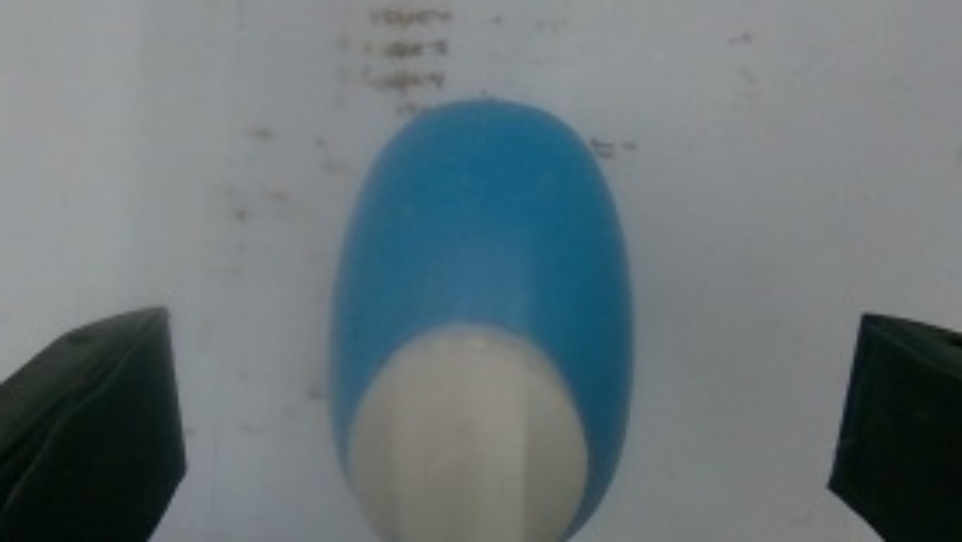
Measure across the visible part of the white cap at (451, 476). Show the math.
Actual span ≈ 3.2 cm
Endpoints: (372, 526), (571, 402)
Apparent span = √((571 - 372)² + (526 - 402)²) = 234 px
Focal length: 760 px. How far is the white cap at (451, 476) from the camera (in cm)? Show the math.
Distance from the camera = focal length × actual span / apparent span = 760 × 3.2 / 234 = 10.4 cm
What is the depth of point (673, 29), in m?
0.262
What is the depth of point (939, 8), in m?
0.252
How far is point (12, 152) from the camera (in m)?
0.296
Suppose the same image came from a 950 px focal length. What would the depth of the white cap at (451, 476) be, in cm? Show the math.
Distance from the camera = focal length × actual span / apparent span = 950 × 3.2 / 234 = 13.0 cm
